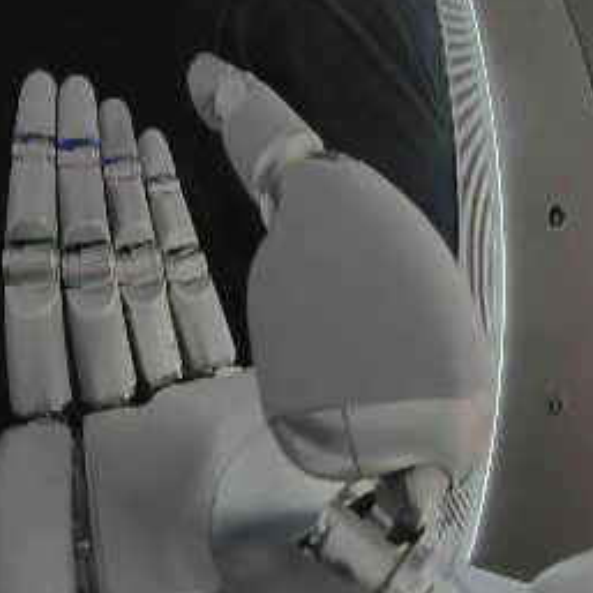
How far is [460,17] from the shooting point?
1.598 metres

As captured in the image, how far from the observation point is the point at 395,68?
1199 mm

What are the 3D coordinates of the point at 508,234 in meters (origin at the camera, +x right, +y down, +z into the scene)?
(1.178, -0.200, 1.517)

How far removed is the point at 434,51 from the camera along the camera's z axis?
1545 mm

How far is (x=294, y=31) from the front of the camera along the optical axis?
799 millimetres

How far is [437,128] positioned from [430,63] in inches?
13.28

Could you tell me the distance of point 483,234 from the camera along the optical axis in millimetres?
1541

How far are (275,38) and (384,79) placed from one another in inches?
22.92

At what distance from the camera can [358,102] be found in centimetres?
100.8

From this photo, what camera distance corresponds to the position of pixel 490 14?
1.489 meters

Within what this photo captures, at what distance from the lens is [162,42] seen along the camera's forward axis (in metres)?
0.538

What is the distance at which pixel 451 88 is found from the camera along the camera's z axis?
1.639 m

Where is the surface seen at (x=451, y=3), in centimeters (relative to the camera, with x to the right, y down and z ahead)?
(118.4, -152.8, 163.0)

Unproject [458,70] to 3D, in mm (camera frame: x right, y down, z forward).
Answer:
(1082, -1056, 1614)
